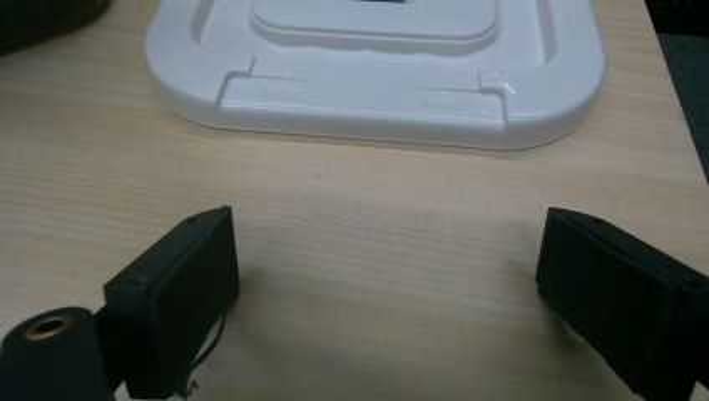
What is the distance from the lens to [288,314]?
10.0cm

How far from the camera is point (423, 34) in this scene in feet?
0.445

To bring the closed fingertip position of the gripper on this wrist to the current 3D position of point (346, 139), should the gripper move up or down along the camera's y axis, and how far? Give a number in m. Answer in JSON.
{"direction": "up", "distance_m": 0.028}

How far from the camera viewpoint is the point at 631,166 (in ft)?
0.400

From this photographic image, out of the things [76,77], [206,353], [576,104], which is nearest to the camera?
[206,353]

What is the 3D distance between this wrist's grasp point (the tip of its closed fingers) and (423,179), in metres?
0.021

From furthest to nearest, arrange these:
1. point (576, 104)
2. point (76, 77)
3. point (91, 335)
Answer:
point (76, 77) → point (576, 104) → point (91, 335)

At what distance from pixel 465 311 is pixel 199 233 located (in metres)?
0.072

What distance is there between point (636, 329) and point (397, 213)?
66mm

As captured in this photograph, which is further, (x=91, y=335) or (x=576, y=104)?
(x=576, y=104)

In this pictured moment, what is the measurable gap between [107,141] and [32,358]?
10.6cm

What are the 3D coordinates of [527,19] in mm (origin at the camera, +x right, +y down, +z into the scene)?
(70, -73, 146)

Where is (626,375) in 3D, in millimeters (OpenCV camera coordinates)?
(50, 32, 66)

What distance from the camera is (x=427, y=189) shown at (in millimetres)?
119

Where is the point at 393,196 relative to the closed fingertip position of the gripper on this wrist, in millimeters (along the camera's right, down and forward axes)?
(4, -8, 5)

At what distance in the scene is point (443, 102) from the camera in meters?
0.121

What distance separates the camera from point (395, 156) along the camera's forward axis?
0.412 feet

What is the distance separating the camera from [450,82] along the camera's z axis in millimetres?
129

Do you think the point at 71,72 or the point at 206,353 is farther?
the point at 71,72

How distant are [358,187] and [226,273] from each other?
0.174 ft

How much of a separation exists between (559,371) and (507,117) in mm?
75

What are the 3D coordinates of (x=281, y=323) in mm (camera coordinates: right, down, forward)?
(-20, 34, 99)

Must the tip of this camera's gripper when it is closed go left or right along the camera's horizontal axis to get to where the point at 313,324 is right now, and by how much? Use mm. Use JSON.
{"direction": "left", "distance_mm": 20}

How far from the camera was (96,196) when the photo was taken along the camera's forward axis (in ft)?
0.391

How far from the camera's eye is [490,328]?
0.098m

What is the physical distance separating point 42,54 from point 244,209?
0.121 metres

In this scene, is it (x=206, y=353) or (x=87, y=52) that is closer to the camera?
(x=206, y=353)
